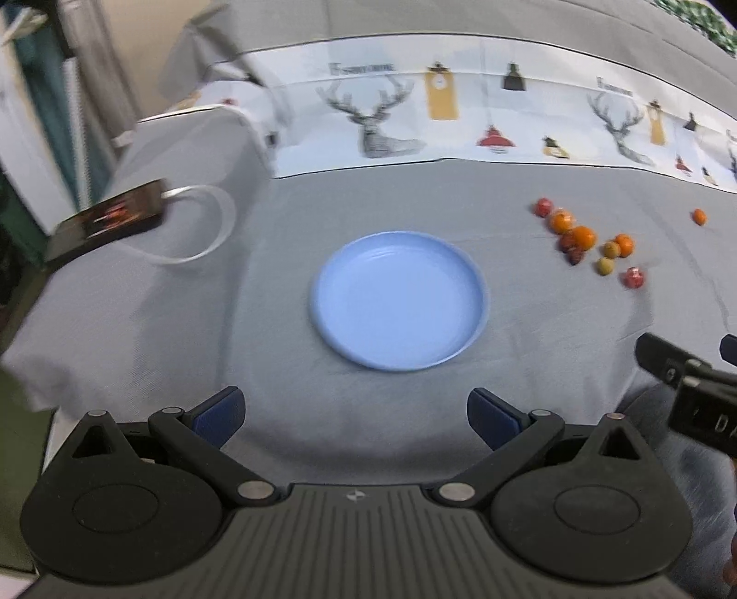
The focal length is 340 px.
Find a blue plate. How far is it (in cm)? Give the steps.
Pixel: (397, 300)
Edges: (311, 301), (488, 301)
Size in the image = 488 − 311 = 177 px
Actual size ≈ 20.1 cm
Depth = focal length × actual size ÷ size in the image = 340 × 20.1 ÷ 177 = 38.6 cm
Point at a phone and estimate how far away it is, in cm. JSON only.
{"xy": [137, 211], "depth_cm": 29.3}
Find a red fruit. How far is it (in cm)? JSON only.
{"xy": [543, 207], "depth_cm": 46.5}
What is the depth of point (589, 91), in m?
0.534
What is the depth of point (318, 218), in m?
0.512
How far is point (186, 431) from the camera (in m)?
0.081
